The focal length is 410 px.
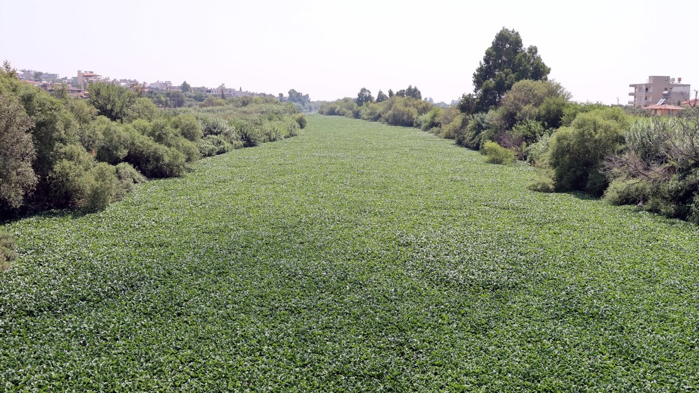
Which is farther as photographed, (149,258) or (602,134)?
(602,134)

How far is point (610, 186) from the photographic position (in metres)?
18.0

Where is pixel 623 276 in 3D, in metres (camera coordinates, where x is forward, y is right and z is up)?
(10.38, 7.03, -2.05)

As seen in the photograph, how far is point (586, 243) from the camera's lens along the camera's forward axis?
12.8 metres

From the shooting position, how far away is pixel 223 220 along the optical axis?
15.1m

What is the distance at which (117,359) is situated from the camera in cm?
723

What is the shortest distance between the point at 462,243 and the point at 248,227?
24.1ft

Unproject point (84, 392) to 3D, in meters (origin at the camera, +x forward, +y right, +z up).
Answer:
(6.48, -4.24, -3.13)

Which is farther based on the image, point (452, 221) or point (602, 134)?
point (602, 134)

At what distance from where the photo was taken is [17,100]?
531 inches

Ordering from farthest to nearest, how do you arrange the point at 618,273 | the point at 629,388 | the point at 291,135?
the point at 291,135 → the point at 618,273 → the point at 629,388

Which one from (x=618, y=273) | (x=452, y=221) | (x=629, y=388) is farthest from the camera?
(x=452, y=221)

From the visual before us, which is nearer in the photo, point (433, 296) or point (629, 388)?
point (629, 388)

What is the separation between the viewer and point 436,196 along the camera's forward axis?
62.8 ft

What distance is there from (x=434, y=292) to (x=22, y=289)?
31.5 ft

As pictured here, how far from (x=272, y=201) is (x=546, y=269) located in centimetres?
1140

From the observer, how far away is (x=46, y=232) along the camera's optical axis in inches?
512

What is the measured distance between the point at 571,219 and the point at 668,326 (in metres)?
7.59

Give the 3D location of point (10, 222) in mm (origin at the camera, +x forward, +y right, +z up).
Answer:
(13703, -11460, -877)

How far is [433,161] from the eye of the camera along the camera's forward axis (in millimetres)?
30672

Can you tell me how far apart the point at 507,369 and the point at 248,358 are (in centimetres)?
463

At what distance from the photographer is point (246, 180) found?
74.8 feet

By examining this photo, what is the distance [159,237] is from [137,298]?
410 centimetres
